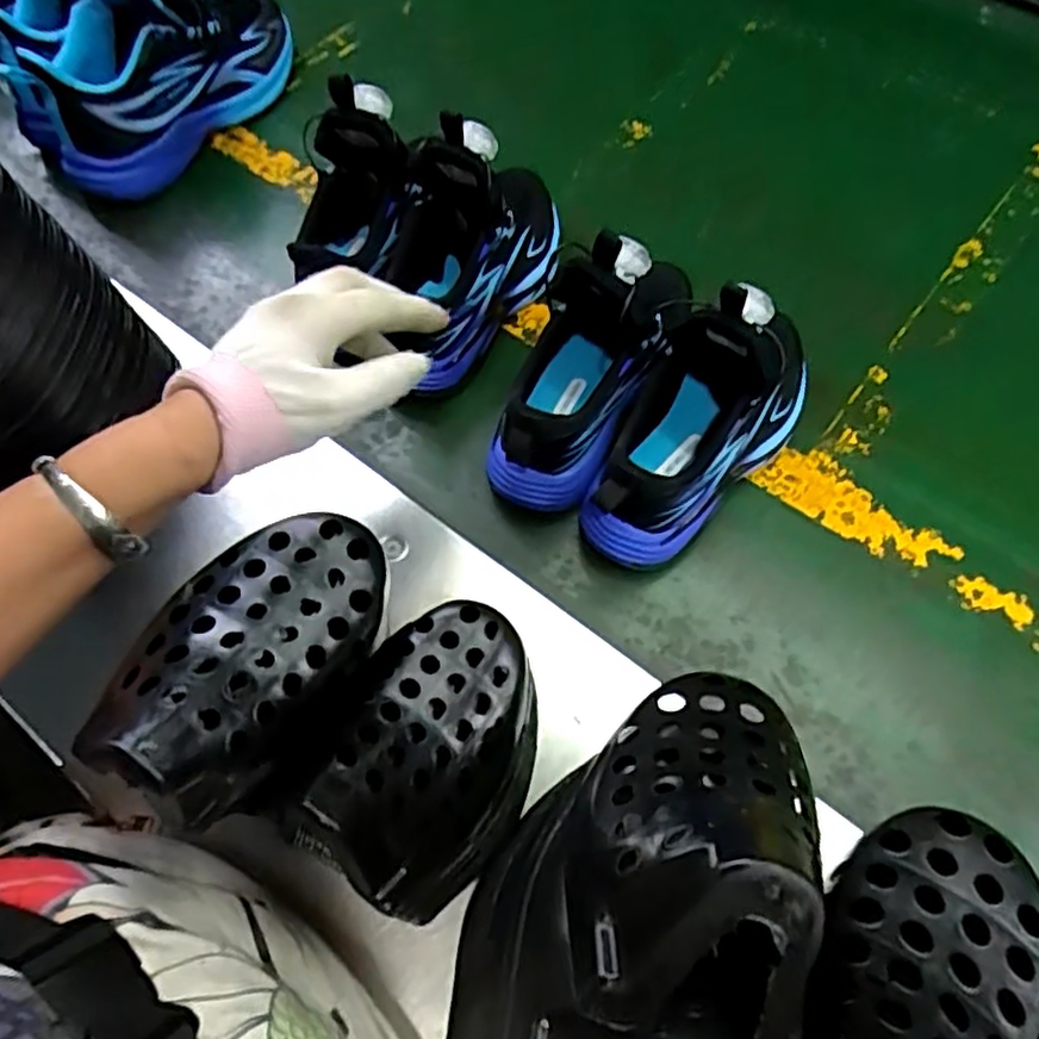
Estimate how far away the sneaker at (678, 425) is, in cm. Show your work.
Edge pixels: (769, 295), (610, 561)
Physical size parallel to the image plane ≈ 18.1 cm
Apparent size = √((769 − 610)² + (561 − 295)²) = 310 px
Focal length ≈ 770 px
Depth = focal length × physical size ÷ apparent size = 770 × 18.1 ÷ 310 = 45.0 cm
